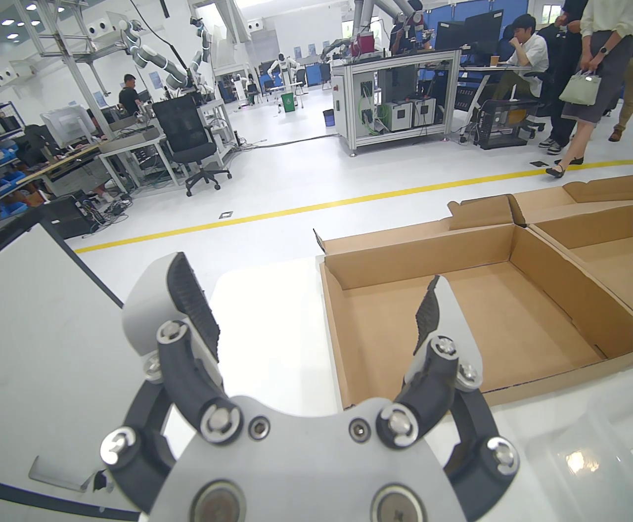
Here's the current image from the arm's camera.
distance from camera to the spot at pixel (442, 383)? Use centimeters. Somewhere near 7 centimeters.
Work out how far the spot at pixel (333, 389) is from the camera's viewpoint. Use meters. Depth: 0.29 meters.
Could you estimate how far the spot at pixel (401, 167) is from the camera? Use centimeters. Around 244 centimeters.
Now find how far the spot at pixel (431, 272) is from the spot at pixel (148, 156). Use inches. Somewhere around 180 inches.
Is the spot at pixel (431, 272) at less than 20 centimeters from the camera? no
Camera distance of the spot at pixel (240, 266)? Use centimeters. The spot at pixel (240, 266) sits about 170 centimeters away.
